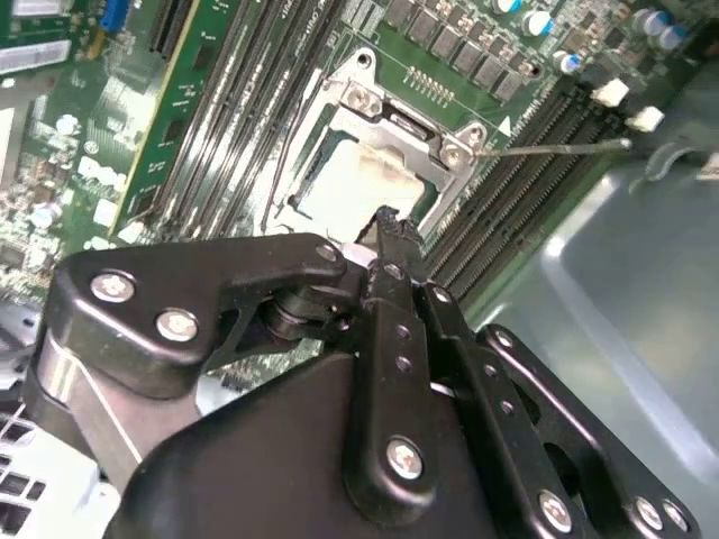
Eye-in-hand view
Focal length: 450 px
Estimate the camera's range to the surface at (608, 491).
3.3 inches
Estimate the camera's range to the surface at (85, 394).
2.6 inches
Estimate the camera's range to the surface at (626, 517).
3.0 inches
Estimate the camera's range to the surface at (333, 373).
3.2 inches
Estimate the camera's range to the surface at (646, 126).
6.8 inches
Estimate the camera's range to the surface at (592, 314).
7.0 inches
